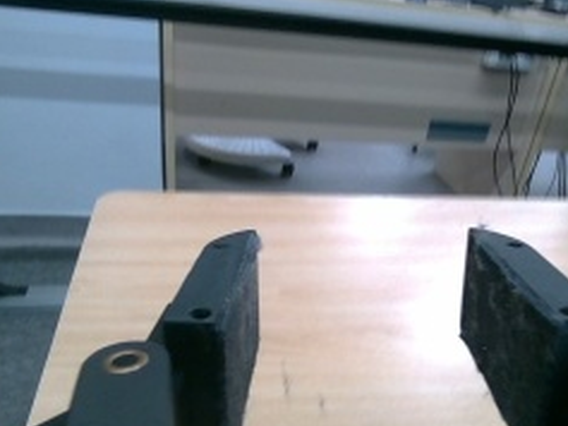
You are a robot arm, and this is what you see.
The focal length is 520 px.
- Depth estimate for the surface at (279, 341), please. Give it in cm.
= 36.9
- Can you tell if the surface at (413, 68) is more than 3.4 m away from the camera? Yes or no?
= No
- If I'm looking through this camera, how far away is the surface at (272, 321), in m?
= 0.387
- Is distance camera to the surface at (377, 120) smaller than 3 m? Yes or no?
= Yes
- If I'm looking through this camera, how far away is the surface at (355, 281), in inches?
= 17.6
